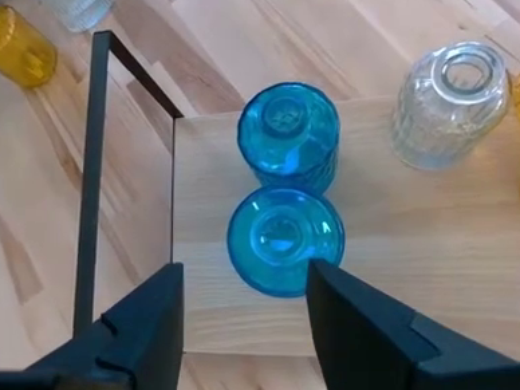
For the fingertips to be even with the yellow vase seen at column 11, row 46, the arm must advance 351 mm.
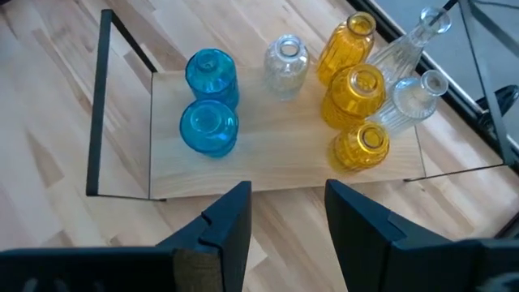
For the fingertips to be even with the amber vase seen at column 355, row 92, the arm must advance 218 mm.
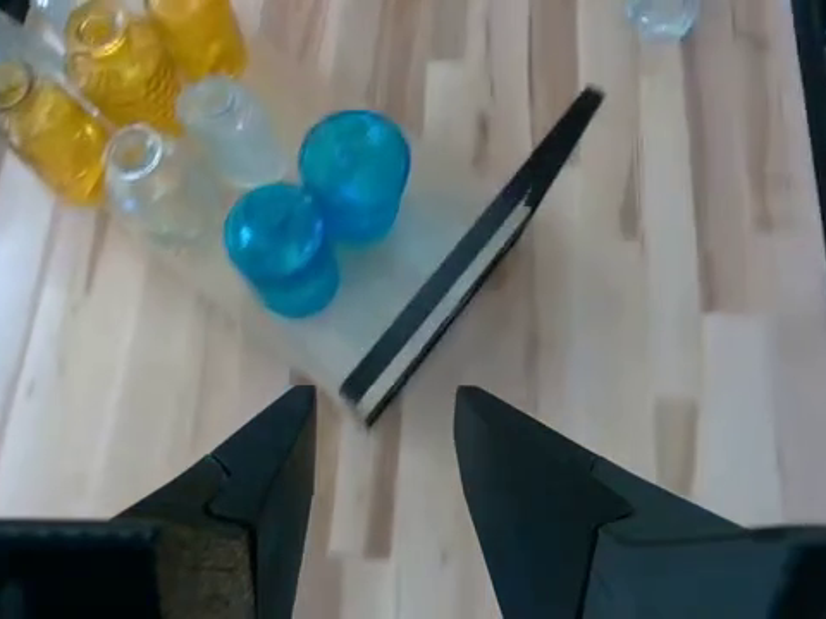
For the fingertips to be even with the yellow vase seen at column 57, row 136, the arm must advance 295 mm.
